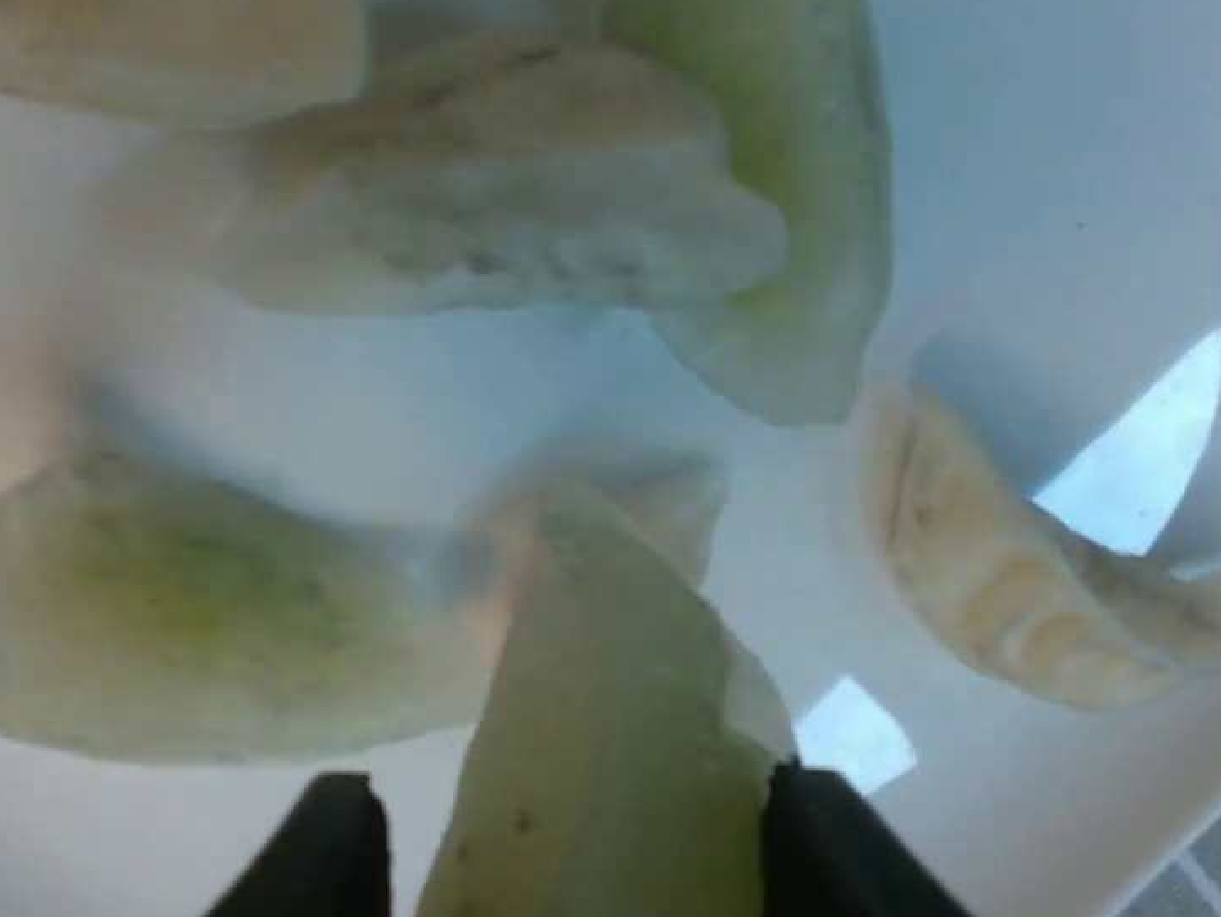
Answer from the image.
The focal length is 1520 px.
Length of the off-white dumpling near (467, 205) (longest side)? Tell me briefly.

It's about 0.063 metres long.

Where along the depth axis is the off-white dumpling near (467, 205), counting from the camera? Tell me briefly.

I'd say 0.150 metres.

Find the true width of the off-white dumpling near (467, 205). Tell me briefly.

Looks like 0.027 metres.

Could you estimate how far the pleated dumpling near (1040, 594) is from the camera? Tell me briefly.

Roughly 0.174 metres.

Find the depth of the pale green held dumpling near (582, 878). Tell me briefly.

Depth: 0.122 metres.

